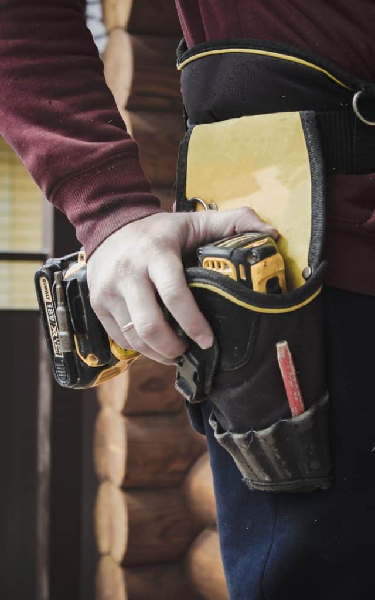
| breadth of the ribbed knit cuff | 7.5 centimeters. |
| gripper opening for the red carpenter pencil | 1.2 centimeters. |
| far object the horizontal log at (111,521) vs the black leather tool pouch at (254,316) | The horizontal log. |
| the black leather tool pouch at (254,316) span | 29.8 centimeters. |
